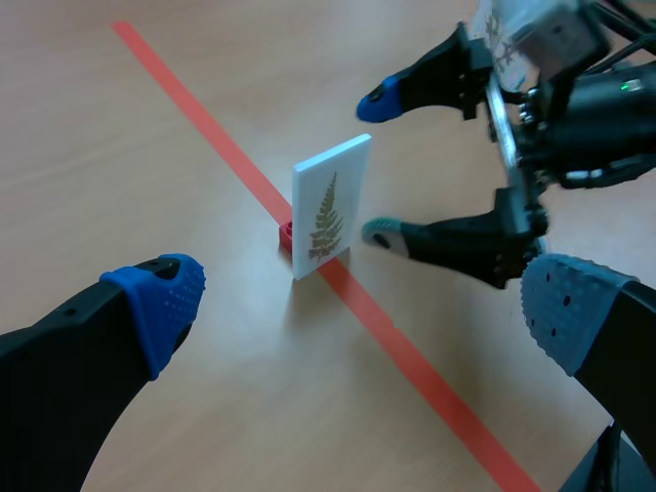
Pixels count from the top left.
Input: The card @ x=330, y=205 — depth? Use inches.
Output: 9.9 in
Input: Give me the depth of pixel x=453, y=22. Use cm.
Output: 48.8 cm
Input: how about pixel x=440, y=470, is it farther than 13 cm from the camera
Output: yes
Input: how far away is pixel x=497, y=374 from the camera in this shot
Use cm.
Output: 28.7 cm
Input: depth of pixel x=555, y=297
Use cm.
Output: 9.7 cm
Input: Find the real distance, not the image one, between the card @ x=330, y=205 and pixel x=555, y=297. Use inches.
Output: 6.6 in
